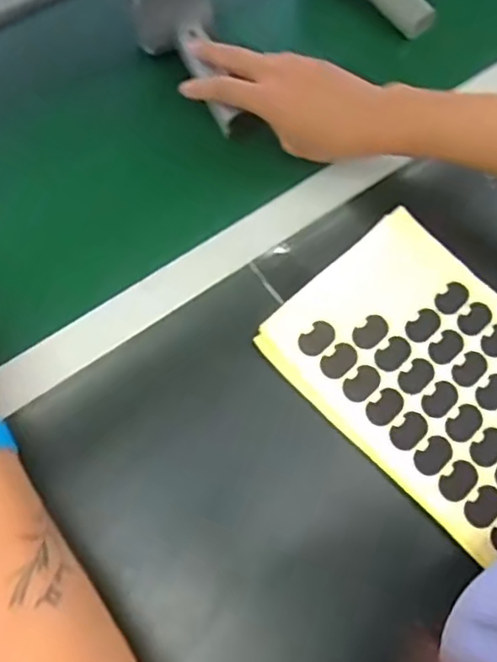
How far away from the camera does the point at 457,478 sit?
41.3 centimetres

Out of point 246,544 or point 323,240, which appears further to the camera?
point 323,240

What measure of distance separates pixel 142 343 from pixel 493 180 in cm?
28.1

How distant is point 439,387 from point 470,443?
0.139 feet

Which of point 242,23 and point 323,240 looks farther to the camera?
point 242,23

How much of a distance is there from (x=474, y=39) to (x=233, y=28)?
0.578 metres

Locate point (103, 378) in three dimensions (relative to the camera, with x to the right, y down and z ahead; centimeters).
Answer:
(-9.5, 3.2, 42.5)

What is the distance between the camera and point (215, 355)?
1.408 ft

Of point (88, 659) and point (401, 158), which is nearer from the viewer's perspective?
point (88, 659)

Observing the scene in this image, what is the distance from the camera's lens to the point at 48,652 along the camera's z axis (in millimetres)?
285

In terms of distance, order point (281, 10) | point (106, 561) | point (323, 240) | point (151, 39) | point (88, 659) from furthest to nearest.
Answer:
1. point (281, 10)
2. point (151, 39)
3. point (323, 240)
4. point (106, 561)
5. point (88, 659)

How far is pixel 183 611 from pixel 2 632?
15.7 centimetres

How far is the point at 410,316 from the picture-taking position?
0.457 meters

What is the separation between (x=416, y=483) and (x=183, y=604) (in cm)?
17.2

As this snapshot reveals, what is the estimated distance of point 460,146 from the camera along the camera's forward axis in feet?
1.514

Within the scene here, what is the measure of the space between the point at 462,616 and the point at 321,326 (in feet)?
0.736

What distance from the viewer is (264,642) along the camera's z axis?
1.370ft

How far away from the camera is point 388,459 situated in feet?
1.370

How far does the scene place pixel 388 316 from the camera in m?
0.455

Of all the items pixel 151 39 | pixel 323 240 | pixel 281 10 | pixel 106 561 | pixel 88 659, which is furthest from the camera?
pixel 281 10

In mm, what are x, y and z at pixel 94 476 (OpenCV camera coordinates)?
(-101, 96, 427)

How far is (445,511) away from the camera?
1.329 ft

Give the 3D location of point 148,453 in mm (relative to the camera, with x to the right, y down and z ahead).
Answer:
(-67, 83, 433)
